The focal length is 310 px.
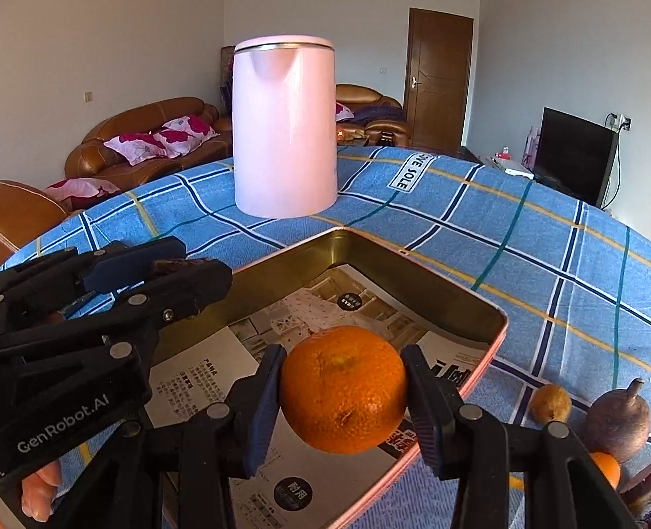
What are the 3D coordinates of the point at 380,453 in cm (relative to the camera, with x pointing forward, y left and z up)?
(13.5, -2.7, -9.7)

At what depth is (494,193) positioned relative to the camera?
340mm

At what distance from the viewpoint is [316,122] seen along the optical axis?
0.322 m

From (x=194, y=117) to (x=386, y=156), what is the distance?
289.5cm

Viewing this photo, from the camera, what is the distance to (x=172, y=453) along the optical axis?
0.062 meters

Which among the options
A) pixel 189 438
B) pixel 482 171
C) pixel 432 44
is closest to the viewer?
pixel 189 438

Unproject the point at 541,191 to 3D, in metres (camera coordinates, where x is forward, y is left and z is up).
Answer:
(0.317, -0.276, 0.097)

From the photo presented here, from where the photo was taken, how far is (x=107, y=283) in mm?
123

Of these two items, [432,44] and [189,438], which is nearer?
[189,438]

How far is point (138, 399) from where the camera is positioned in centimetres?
6.6

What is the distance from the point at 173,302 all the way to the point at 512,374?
206mm

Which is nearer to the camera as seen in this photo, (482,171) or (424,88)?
(482,171)

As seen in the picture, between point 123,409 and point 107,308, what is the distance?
216 millimetres

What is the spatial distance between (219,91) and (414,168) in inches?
170.70

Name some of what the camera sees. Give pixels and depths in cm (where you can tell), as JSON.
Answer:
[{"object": "purple fig-like fruit", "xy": [620, 420]}, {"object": "tray", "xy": [413, 273], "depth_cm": 21.0}, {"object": "small yellow-brown fruit", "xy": [550, 403], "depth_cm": 13.1}, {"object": "small orange fruit", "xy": [606, 468]}]

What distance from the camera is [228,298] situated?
20.1 centimetres

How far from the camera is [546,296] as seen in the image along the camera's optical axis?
9.39 inches

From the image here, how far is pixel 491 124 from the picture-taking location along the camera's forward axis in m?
2.892
